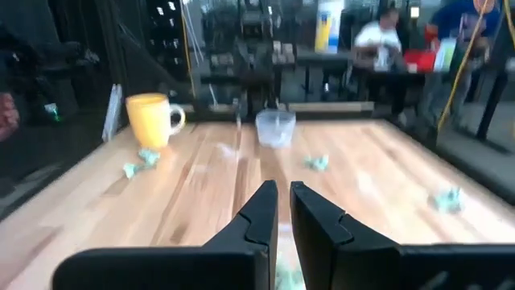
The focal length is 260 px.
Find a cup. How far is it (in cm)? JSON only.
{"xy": [150, 109], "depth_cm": 53.2}
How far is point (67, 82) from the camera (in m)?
0.74
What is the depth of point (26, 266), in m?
0.29
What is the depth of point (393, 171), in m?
0.49
